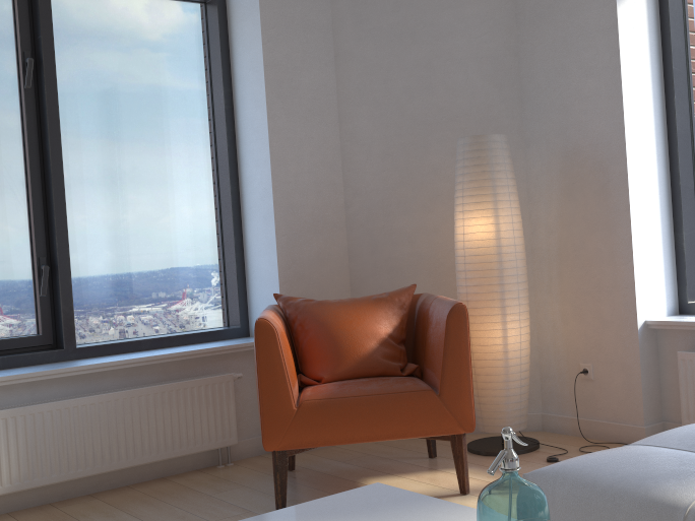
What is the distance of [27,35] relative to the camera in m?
4.38

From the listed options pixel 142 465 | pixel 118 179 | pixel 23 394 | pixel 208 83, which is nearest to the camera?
pixel 23 394

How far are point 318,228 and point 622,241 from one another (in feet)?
5.16

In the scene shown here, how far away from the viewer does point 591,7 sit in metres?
4.34

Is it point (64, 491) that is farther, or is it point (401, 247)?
point (401, 247)

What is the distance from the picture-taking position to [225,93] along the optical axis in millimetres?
4905

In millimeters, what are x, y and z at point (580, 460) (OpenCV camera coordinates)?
(627, 538, 2399)

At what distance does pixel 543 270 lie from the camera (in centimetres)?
471

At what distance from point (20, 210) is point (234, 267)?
113cm

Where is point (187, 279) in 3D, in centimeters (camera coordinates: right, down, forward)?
(-86, 10, 488)

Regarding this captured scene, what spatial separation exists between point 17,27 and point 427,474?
2.86 meters

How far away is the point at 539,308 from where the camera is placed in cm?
475

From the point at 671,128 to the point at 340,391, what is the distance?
2152 millimetres

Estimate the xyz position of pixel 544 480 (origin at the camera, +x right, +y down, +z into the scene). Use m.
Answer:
(0.52, 0.58, 2.37)

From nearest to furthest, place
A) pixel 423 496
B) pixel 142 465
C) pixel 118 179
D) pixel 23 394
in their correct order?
pixel 423 496, pixel 23 394, pixel 142 465, pixel 118 179

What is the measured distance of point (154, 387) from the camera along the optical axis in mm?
4303

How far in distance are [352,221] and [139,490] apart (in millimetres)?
1757

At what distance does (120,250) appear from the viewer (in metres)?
4.67

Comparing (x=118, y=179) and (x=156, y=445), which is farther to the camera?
(x=118, y=179)

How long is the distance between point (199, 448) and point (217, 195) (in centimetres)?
140

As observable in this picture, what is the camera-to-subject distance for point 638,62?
4314 millimetres

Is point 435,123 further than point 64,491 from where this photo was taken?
Yes

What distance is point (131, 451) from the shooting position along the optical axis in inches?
166
